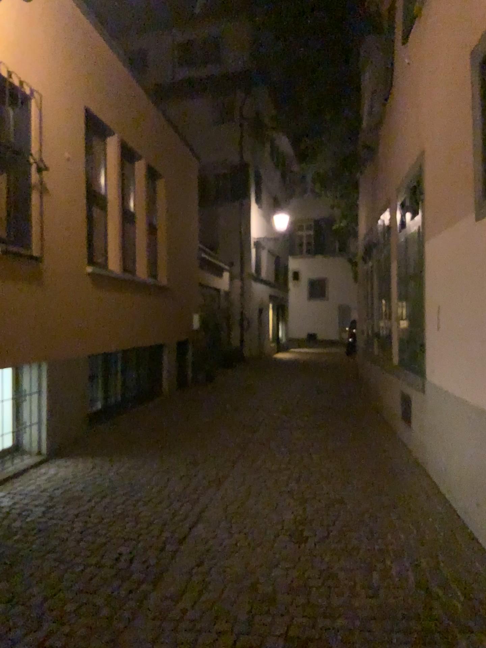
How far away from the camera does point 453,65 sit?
155 inches

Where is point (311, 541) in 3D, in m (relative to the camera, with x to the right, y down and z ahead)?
(0.46, 1.48, 3.60)

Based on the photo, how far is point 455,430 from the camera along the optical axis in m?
4.20

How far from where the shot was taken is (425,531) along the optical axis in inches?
145

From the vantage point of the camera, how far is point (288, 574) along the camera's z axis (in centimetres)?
317

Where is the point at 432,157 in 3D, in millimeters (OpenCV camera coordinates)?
(1526, -1279, 4355)

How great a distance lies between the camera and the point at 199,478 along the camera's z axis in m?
4.98

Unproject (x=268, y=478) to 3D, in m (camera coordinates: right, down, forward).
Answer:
(0.24, 1.47, 4.94)

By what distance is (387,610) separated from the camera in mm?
2768

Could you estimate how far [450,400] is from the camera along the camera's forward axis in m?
4.32

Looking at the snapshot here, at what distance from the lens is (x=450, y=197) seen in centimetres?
419

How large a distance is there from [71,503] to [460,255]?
3571mm

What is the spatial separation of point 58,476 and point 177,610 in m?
2.44

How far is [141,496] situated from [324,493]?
4.94ft

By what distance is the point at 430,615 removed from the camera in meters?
2.70

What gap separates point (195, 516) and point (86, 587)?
45.1 inches

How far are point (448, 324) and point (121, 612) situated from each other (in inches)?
124
